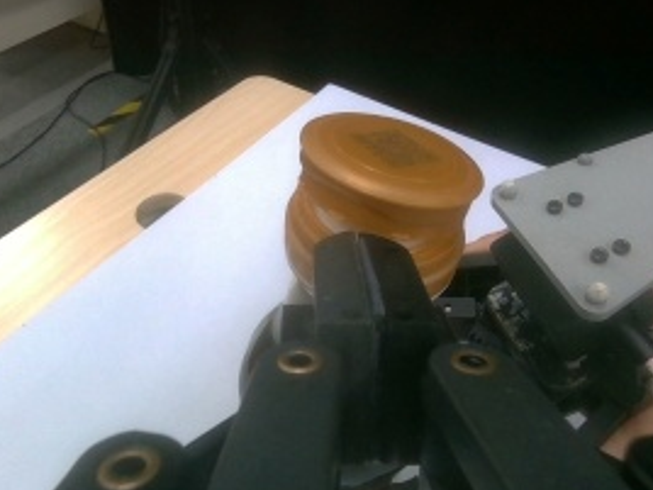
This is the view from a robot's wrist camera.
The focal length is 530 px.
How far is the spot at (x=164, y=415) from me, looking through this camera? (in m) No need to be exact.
Roughly 0.32 meters from the viewpoint.
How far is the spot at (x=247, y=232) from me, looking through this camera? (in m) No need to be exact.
Roughly 0.43 meters from the viewpoint.
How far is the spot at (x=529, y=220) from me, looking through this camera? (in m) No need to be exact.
Roughly 0.15 meters from the viewpoint.
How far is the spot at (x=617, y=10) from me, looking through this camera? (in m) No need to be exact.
Roughly 0.65 meters from the viewpoint.
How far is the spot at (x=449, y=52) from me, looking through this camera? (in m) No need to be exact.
Roughly 0.79 meters from the viewpoint.
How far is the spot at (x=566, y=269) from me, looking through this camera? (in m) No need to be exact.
Roughly 0.14 meters from the viewpoint.
